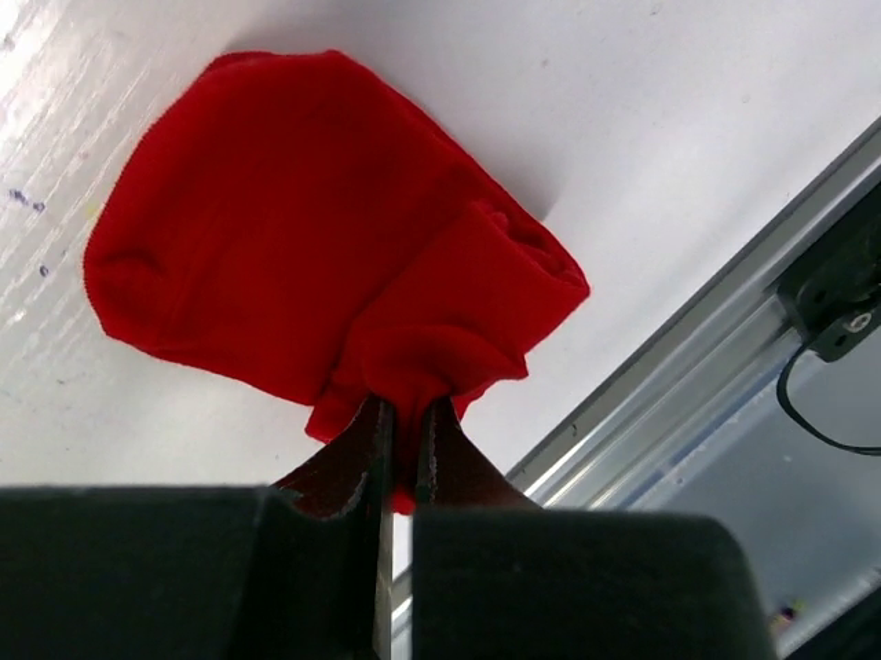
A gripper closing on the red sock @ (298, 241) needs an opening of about 93 mm.
